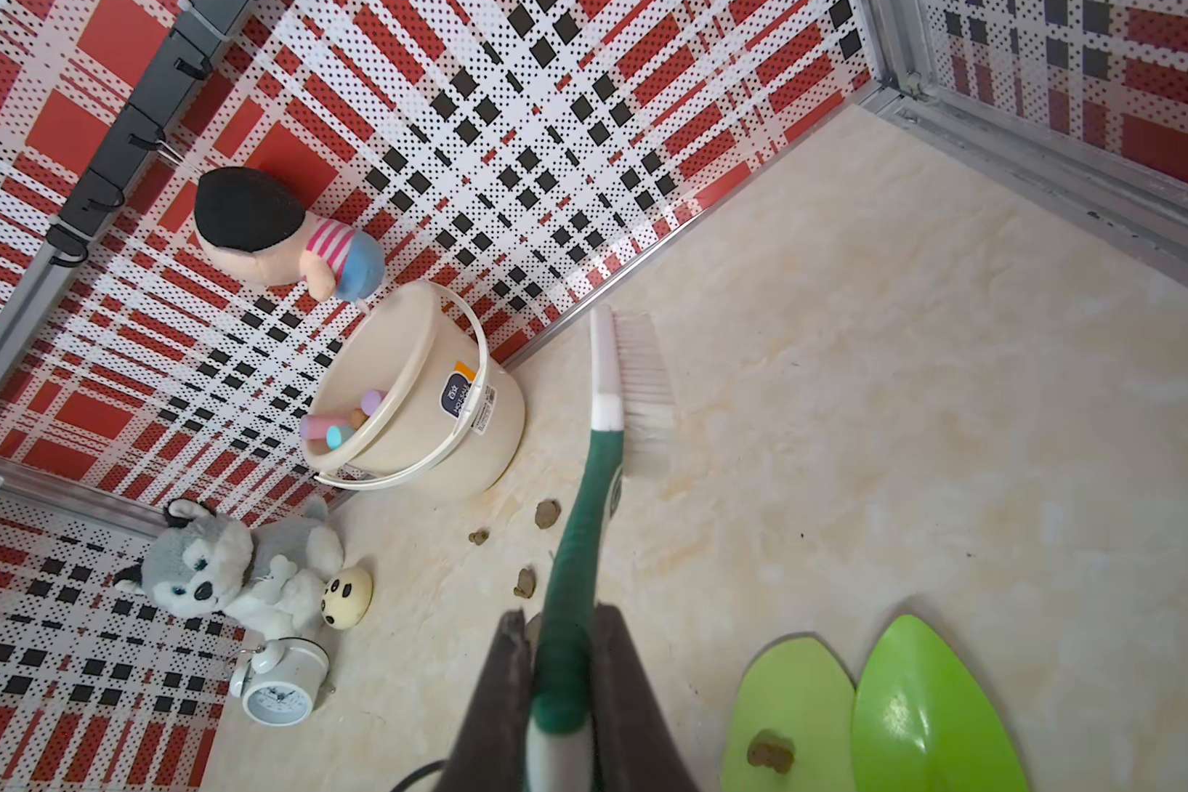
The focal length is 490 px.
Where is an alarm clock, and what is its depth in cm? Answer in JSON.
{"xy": [277, 676], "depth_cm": 54.4}
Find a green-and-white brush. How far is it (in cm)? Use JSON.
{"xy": [631, 394], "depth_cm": 16.2}
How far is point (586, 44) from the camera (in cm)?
50.1
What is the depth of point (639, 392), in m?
0.163
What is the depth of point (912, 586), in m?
0.289
